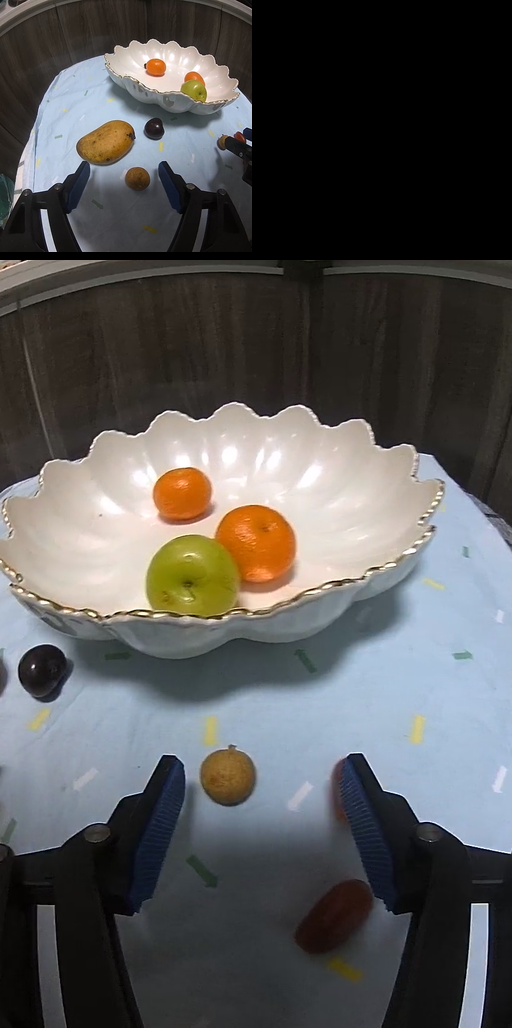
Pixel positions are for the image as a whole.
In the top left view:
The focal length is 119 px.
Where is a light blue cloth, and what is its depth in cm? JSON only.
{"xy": [94, 97], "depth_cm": 22.5}
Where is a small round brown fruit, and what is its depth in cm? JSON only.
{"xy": [137, 178], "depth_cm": 11.6}
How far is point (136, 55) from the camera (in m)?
0.267
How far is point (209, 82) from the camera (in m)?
0.217
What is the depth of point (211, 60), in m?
0.206
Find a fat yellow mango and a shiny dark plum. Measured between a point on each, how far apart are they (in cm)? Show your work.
Fat yellow mango: at (106, 142), depth ≈ 13.2 cm
Shiny dark plum: at (154, 128), depth ≈ 15.4 cm
Gap in the image plane ≈ 6.2 cm
Depth gap = 15.4 - 13.2 = 2.2 cm
Straight-line distance = √(gap in the image plane² + depth gap²) = √(6.2² + 2.2²) = 6.6 cm
